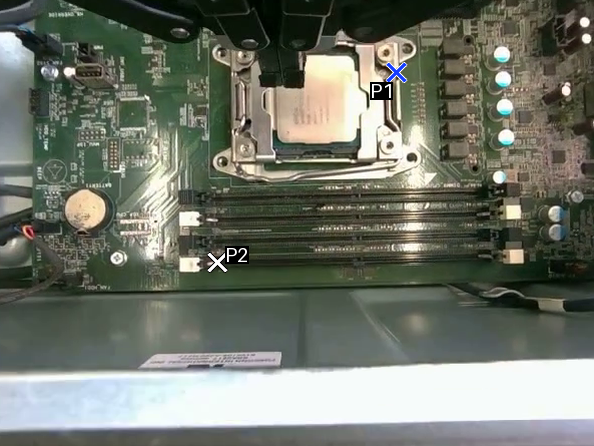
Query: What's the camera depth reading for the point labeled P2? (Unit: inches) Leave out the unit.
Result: 7.6
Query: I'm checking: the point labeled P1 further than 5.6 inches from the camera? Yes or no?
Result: yes
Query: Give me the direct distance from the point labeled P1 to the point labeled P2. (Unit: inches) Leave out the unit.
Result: 5.0
